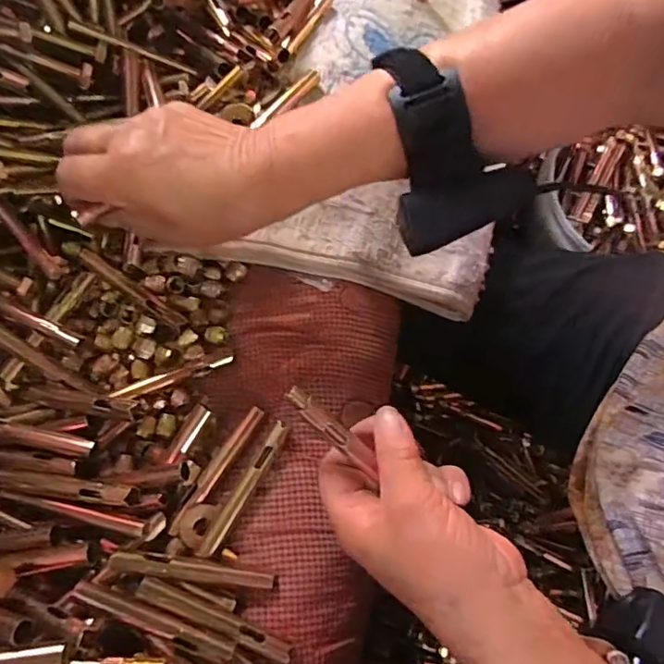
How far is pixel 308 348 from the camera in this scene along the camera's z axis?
347mm

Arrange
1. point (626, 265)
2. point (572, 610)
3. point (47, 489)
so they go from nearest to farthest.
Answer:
point (47, 489), point (626, 265), point (572, 610)

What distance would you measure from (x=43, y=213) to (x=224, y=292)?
13.5 cm

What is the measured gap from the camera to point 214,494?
0.314m

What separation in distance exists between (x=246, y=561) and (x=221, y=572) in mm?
18

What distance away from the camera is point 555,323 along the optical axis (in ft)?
1.484

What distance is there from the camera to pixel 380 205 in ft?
1.231

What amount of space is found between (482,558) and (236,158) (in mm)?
226

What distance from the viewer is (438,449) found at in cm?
60.7

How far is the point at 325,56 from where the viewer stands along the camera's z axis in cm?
40.4

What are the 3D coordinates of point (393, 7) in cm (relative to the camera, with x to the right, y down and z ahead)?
(4.8, -25.3, 42.5)

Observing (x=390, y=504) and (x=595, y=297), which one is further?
(x=595, y=297)

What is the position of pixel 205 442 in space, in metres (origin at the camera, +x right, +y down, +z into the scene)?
(-0.076, 0.067, 0.330)

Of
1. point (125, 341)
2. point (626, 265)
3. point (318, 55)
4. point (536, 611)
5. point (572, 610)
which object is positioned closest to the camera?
point (536, 611)

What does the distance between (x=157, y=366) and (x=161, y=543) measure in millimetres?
110

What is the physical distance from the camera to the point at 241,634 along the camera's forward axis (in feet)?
0.909

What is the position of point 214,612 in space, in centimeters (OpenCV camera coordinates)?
(-6.1, 14.4, 28.0)

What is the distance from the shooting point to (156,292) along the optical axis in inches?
14.28

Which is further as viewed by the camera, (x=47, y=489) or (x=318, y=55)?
(x=318, y=55)

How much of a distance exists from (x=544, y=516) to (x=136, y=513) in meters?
0.455

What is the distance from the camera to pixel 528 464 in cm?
65.2

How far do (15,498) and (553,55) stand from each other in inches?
14.62
